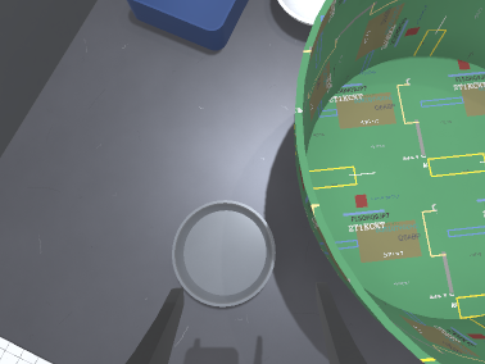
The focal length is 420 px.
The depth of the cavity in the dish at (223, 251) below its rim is 1.2 cm.
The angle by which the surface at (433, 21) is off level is 82 deg.
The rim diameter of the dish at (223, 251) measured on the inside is 7.1 cm.
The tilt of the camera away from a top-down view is 9 deg.
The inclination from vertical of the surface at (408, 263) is 90 deg.
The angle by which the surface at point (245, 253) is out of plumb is 90 deg.
